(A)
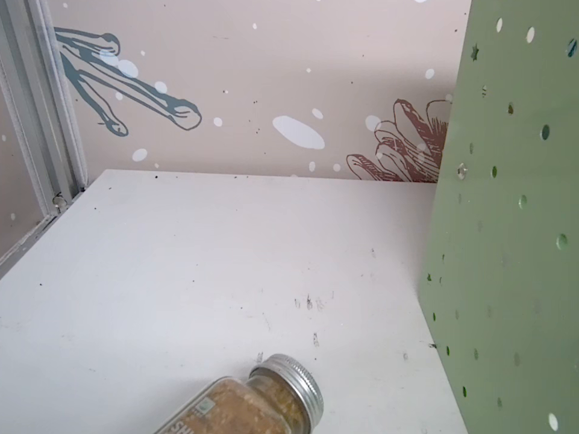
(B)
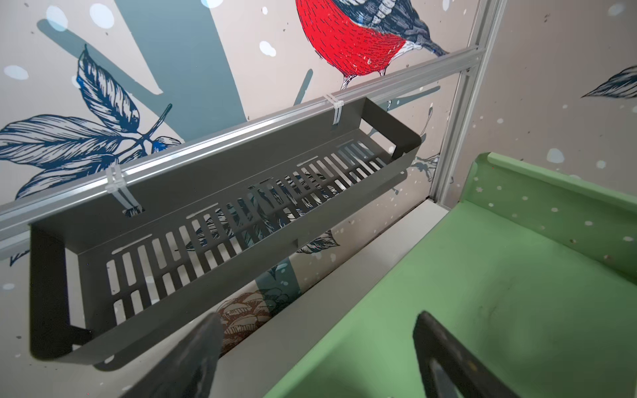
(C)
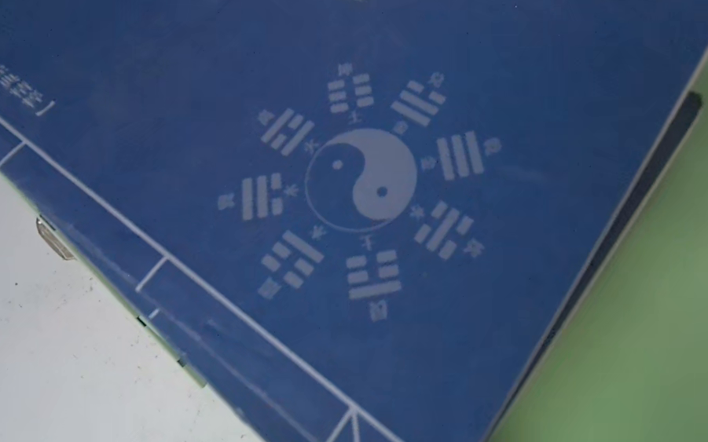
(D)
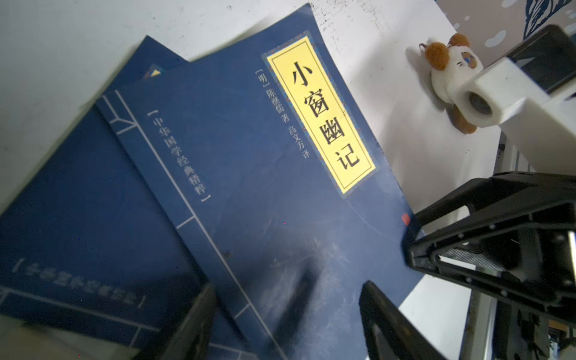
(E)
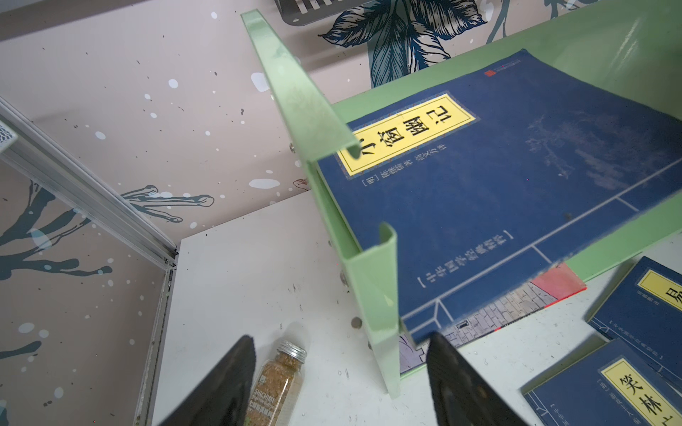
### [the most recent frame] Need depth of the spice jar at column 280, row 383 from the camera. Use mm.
298 mm

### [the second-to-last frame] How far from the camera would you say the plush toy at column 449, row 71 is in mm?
221 mm

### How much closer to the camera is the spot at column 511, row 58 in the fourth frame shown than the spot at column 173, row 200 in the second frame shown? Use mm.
143 mm

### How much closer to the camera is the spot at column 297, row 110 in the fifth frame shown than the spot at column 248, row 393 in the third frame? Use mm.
37 mm

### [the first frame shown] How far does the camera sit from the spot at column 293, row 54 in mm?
462 mm

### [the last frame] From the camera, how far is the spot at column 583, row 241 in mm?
105 mm

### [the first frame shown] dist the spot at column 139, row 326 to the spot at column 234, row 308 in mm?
65 mm

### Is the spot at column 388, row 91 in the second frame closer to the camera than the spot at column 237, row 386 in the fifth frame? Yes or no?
no

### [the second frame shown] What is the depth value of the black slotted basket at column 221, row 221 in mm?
272 mm

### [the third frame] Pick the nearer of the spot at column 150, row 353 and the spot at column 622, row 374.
the spot at column 622, row 374

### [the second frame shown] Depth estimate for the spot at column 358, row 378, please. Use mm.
204 mm

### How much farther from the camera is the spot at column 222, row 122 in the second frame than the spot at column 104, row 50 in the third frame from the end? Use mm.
159 mm

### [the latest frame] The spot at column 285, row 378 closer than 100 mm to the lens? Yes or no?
no

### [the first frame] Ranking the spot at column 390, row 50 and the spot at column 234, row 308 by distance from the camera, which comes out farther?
the spot at column 390, row 50

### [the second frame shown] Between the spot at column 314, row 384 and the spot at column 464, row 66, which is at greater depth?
the spot at column 464, row 66

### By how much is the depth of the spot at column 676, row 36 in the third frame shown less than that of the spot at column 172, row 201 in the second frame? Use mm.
150 mm

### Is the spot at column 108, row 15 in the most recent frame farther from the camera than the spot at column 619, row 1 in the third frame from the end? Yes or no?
yes

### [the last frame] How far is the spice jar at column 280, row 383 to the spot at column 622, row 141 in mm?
370 mm

